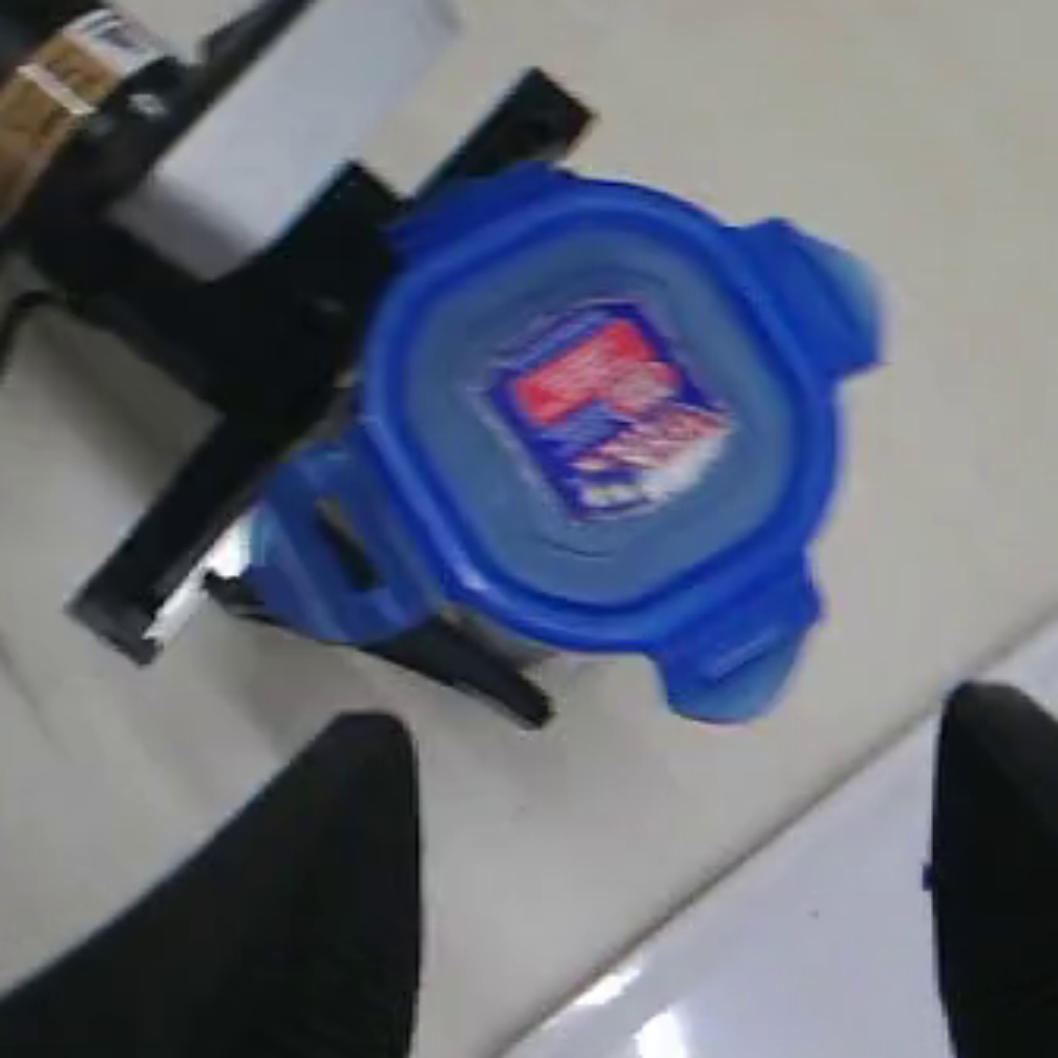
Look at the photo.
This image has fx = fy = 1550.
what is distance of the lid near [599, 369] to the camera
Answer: 0.286 m
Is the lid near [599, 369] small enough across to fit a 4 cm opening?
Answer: No
